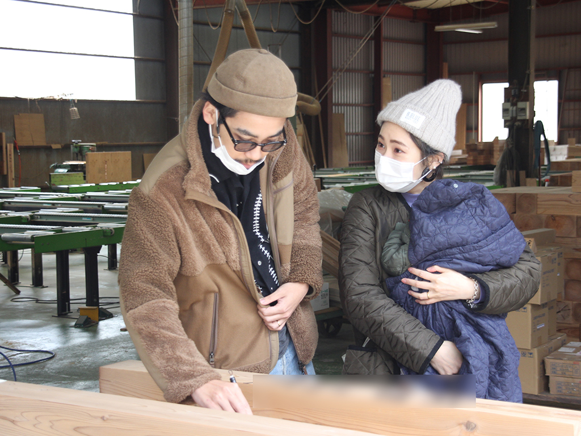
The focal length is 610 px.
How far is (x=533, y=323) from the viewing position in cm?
312

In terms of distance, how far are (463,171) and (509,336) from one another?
358 inches

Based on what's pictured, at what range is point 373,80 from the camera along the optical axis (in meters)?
16.3

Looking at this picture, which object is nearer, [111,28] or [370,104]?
[111,28]

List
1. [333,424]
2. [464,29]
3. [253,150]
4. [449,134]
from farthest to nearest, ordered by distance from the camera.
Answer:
[464,29] > [449,134] > [253,150] > [333,424]

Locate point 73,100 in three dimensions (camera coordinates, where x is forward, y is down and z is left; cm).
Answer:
(1143, -222, 409)

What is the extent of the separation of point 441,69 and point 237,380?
17127 mm

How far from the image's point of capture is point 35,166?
1134cm

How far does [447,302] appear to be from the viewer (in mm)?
1479

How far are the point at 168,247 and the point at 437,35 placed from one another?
679 inches

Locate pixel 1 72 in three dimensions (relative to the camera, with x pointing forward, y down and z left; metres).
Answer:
(10.69, -2.57, 5.09)

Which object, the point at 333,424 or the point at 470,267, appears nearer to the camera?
the point at 333,424

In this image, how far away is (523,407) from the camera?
0.98 metres

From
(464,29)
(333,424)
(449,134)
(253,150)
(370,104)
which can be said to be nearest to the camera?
(333,424)

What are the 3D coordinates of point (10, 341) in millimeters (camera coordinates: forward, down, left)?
(4578, 932, 2114)

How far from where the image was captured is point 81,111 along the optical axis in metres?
11.7

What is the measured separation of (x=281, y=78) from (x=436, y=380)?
67 cm

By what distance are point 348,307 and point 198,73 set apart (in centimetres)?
1228

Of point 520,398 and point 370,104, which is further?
point 370,104

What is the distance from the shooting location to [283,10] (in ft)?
47.7

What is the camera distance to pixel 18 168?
11016 millimetres

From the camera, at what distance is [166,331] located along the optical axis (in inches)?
47.2

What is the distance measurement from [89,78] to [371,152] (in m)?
7.68
